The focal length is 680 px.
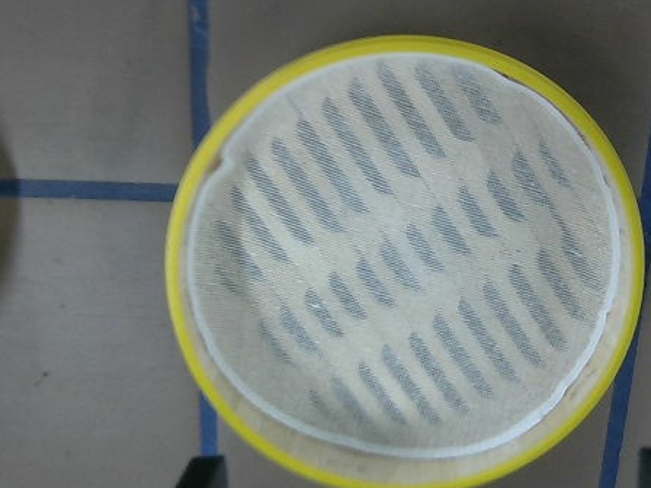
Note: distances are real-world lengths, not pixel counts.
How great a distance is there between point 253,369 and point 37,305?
13.2 cm

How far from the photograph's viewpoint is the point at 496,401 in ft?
1.178

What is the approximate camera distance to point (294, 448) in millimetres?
351

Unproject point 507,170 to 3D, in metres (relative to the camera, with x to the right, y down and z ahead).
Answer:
(0.089, -0.036, 0.325)

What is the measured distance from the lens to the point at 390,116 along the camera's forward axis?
32.3cm

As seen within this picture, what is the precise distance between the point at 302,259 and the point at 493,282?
0.098 m

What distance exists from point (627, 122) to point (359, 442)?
220 millimetres

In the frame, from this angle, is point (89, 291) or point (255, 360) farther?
point (89, 291)

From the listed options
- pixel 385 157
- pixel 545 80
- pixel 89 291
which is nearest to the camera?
pixel 545 80

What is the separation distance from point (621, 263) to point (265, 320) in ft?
0.596

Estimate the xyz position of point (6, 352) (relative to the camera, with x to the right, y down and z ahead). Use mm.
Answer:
(-181, 62, 402)

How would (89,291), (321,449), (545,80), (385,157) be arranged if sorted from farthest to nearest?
(89,291), (321,449), (385,157), (545,80)

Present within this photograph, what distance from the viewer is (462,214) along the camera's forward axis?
0.334 meters

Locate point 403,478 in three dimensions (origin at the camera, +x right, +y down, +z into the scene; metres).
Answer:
(0.040, 0.121, 0.349)

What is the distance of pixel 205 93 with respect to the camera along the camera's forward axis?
1.159ft

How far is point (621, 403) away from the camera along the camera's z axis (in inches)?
15.02

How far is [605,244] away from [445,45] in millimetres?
126

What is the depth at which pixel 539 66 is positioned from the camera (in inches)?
13.17

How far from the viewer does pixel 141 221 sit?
1.231 ft

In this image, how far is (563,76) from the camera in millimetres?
335

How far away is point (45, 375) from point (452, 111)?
27.5 centimetres

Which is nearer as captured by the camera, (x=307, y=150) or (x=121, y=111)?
(x=307, y=150)
